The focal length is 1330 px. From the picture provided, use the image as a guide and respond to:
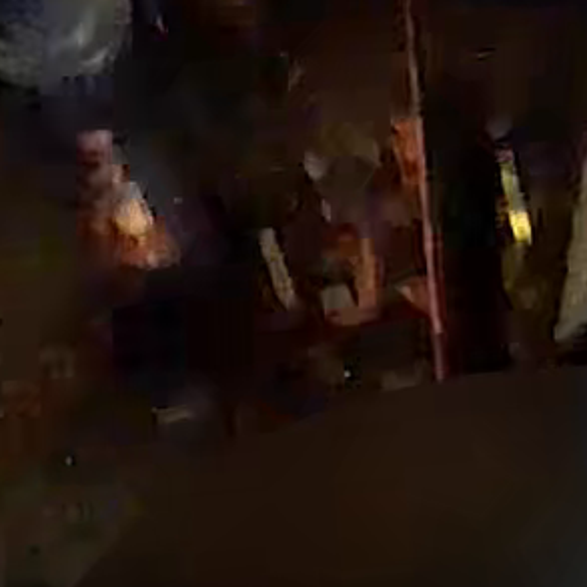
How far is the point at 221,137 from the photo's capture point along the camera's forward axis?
1.362 m

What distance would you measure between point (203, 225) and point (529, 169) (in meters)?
0.359

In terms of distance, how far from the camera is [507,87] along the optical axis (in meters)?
1.404

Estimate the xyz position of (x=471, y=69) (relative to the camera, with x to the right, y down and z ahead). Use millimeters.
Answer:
(191, -240, 1399)

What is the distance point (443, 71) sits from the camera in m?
1.396

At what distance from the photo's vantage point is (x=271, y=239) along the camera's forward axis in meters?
1.382

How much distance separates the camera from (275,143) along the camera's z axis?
4.452ft

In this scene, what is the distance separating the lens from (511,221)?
1449 mm

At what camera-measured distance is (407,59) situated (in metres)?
1.396

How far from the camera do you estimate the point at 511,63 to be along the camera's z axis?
4.578 feet

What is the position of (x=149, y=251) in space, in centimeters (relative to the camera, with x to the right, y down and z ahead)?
(-12.1, -3.6, 113.3)

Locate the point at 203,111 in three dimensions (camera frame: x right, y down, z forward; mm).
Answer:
(-92, -187, 1360)

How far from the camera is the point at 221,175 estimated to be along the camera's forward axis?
1371 millimetres
